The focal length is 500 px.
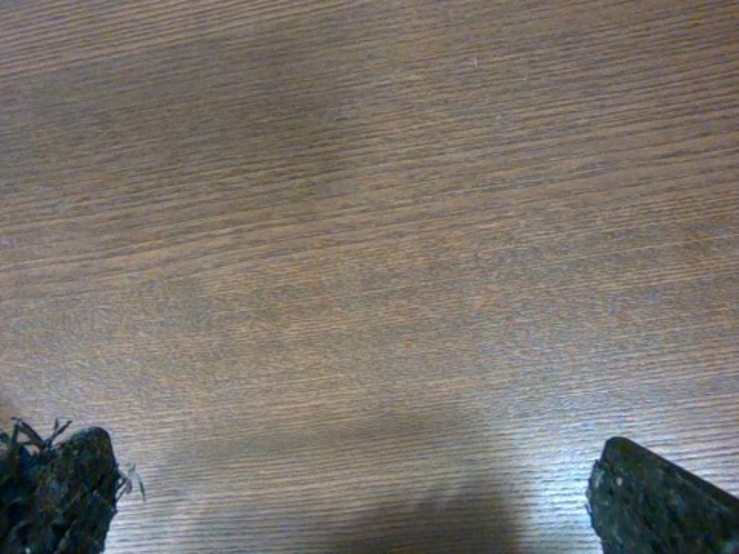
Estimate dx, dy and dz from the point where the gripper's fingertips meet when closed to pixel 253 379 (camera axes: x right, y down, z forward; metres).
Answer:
(-0.050, 0.011, 0.126)

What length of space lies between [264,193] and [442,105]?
0.087m

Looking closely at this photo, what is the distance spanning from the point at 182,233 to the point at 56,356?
8.3 centimetres

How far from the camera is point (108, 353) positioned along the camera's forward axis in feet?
0.741

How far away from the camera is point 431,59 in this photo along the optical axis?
0.216 m

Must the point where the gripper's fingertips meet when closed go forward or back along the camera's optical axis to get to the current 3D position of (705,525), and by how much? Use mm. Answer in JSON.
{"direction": "back", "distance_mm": 27}

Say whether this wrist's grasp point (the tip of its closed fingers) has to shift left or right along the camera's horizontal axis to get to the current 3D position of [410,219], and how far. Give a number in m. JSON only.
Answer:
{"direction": "right", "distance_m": 0.019}

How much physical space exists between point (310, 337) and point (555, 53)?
0.527ft

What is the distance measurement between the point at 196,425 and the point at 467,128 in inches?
6.97

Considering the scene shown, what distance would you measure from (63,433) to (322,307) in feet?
0.443

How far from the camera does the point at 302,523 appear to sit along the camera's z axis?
0.219m

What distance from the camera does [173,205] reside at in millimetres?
224

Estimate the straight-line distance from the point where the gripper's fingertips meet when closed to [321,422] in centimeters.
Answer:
12.8

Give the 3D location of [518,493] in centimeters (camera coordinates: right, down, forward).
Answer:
(6.3, 9.2, 21.2)

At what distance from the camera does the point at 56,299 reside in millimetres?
228

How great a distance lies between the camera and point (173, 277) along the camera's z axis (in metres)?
0.224

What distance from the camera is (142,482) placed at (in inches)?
8.82

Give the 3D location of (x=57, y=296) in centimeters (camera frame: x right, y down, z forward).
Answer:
(-14.5, 0.9, 22.8)

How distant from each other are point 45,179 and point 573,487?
0.895ft

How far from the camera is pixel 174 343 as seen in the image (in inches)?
8.80

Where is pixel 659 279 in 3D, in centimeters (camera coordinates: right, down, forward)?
(12.0, 0.1, 20.8)

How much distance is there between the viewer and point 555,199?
0.694 ft
